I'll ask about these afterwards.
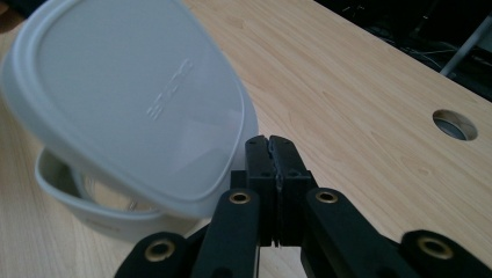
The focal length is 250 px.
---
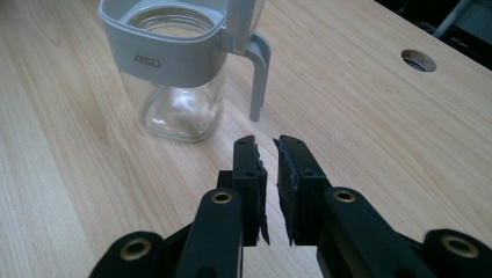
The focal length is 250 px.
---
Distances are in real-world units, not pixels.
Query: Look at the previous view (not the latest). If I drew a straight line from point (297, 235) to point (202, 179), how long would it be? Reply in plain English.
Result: Estimated: 1.7 inches.
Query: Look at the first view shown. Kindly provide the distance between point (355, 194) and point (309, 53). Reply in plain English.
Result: Straight line: 8.7 inches.
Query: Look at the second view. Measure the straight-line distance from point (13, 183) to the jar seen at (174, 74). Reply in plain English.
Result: 5.9 inches
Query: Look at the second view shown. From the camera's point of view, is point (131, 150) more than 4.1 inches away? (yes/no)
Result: Yes.
